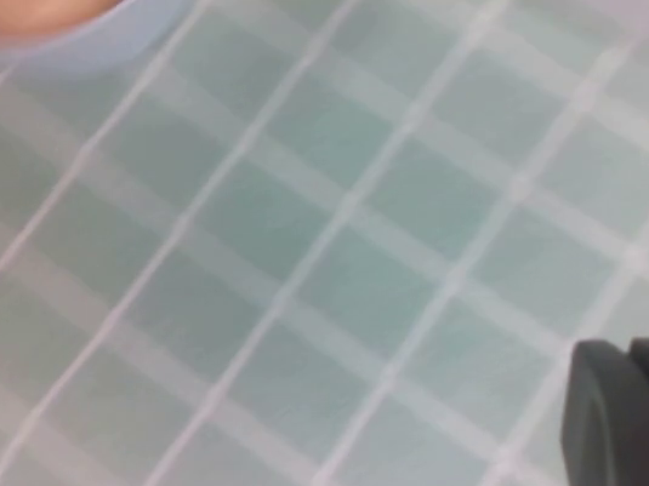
viewer distance to the bowl at pixel (95, 41) ... 10.2 in
viewer distance to the surface at (462, 325) ... 10.2 in
the surface at (6, 129) depth value ... 11.6 in
viewer distance to the surface at (491, 332) ... 10.1 in
